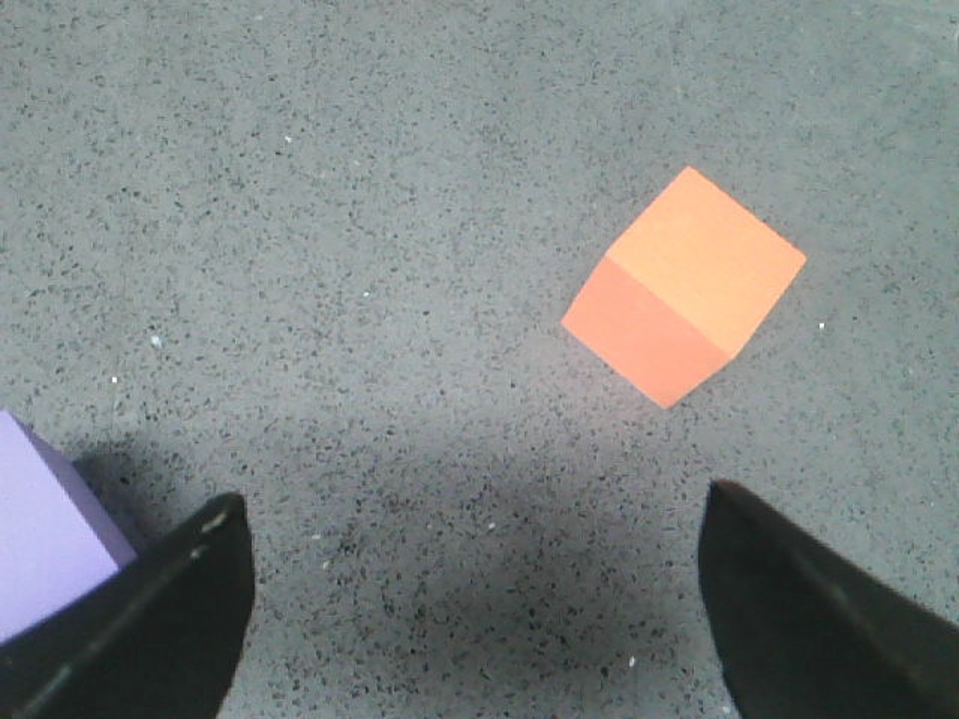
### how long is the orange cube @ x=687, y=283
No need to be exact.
83mm

